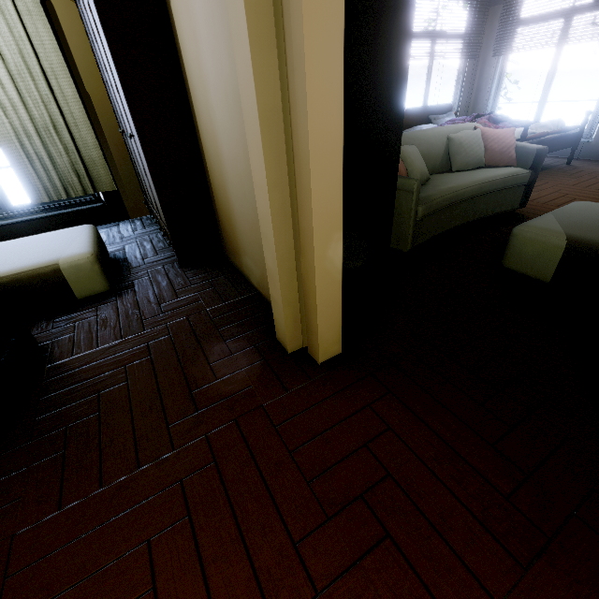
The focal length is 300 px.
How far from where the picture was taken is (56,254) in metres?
2.30

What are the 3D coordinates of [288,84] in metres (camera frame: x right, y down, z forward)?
(-0.04, -0.75, 1.05)

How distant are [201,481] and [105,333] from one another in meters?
1.36

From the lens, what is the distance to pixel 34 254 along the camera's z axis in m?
2.34

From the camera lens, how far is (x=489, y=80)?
20.0 ft

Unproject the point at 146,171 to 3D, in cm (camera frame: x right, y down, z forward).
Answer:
(-138, -115, 269)

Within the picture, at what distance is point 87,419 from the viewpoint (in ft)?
4.86

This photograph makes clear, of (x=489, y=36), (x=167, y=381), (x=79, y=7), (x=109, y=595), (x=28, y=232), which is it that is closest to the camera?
(x=109, y=595)

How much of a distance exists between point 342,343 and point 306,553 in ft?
3.35

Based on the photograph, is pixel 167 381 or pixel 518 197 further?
pixel 518 197

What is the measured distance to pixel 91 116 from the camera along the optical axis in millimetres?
3545

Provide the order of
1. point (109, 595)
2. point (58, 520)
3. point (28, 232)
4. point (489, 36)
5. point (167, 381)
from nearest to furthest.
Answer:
point (109, 595)
point (58, 520)
point (167, 381)
point (28, 232)
point (489, 36)

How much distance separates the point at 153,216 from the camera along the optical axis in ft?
11.5

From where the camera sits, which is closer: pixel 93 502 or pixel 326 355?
pixel 93 502

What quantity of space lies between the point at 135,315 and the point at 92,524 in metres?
1.39

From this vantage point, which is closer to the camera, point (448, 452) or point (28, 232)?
point (448, 452)

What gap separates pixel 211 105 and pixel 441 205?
197 centimetres

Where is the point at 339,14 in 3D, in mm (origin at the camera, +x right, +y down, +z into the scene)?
(123, -878, 922)

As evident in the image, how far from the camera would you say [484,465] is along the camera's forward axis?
3.84 ft

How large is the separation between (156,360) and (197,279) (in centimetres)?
98

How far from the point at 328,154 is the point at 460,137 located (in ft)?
8.99

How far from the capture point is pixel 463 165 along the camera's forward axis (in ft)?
10.2

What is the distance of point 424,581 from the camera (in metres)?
0.91
